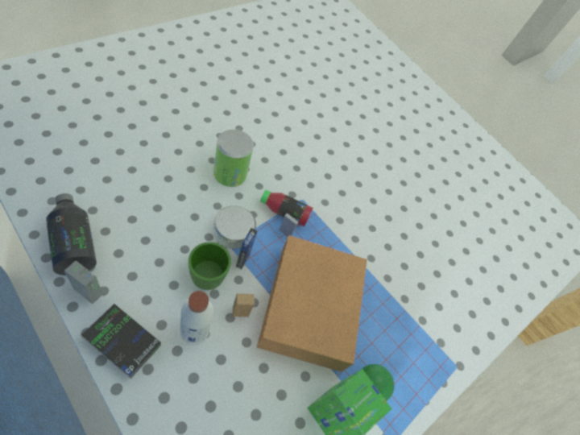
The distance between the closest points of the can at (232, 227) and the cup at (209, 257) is 3.1 cm.
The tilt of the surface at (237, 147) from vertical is 90°.
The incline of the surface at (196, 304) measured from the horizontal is 1°.
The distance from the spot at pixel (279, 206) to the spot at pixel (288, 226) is 5.0 cm.
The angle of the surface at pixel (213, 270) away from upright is 90°.
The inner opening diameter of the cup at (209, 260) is 6.7 cm.
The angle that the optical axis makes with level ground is 56°.
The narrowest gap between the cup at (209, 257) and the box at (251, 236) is 1.8 cm.
